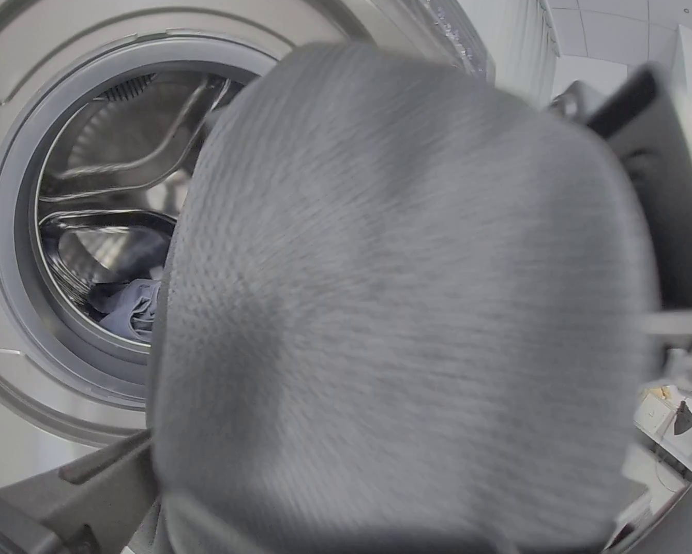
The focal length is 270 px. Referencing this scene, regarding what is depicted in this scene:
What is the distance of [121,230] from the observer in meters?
0.356

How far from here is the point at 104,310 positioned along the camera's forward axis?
0.350 metres

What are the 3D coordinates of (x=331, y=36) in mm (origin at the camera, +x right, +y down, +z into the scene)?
(-6, -196, 175)

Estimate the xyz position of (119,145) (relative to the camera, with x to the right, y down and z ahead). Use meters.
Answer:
(-0.340, -0.207, 0.300)

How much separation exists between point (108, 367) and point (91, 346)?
3.1 cm

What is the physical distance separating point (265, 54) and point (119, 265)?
458 millimetres

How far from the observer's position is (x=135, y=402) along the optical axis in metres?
0.194

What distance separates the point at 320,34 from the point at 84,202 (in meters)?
0.416

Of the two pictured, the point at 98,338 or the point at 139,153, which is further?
the point at 139,153

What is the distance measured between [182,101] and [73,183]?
218 millimetres

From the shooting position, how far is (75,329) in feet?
0.578

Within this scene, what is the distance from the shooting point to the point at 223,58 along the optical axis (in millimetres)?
136

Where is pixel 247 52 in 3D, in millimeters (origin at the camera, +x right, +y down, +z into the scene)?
(-62, -154, 142)

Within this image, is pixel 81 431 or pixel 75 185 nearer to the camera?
pixel 81 431

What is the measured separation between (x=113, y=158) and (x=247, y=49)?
33.0cm

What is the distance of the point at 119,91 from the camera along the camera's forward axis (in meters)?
0.139

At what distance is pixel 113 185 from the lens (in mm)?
313

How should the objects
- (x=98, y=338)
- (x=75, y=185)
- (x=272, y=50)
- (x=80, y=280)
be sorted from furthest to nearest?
1. (x=80, y=280)
2. (x=75, y=185)
3. (x=98, y=338)
4. (x=272, y=50)

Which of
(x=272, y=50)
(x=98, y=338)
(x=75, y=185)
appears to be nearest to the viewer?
(x=272, y=50)

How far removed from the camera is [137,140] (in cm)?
31.3

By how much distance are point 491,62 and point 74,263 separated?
0.738 metres

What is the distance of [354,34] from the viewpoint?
182mm

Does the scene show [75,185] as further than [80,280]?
No
